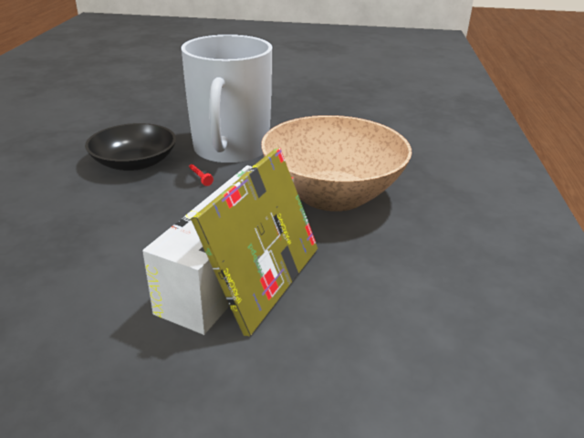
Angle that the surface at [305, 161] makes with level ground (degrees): 49
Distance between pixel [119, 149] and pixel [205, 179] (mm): 126
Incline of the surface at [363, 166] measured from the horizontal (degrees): 48
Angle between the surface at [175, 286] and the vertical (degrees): 0
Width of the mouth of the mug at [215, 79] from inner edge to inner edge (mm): 87
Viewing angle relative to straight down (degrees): 57
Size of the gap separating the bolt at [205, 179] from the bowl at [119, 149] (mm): 26
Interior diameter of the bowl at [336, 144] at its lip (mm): 134
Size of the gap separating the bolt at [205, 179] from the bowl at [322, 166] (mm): 62
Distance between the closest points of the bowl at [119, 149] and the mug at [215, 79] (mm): 19
